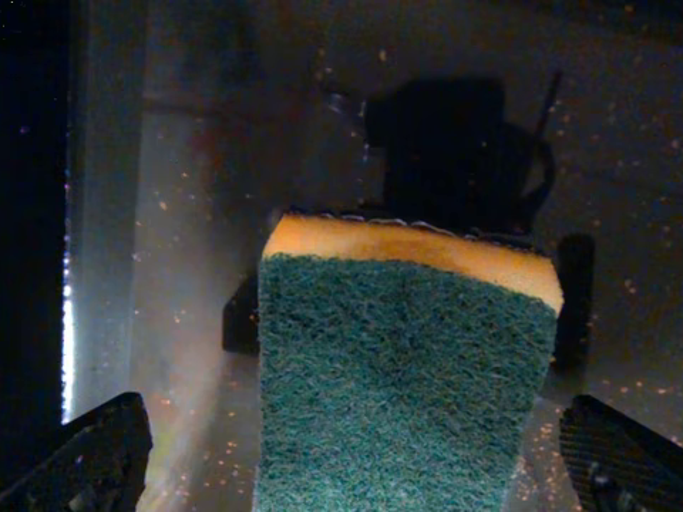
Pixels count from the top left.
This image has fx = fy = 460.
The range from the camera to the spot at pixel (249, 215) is 4.2 in.
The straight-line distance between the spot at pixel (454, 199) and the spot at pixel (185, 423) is 3.6 in.
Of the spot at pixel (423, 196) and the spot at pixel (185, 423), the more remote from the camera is the spot at pixel (185, 423).
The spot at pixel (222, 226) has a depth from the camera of 4.3 in.
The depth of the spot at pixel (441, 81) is 3.7 in.
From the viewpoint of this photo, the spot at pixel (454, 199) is 3.9 in away.
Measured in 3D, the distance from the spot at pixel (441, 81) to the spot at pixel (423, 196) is 0.9 in.
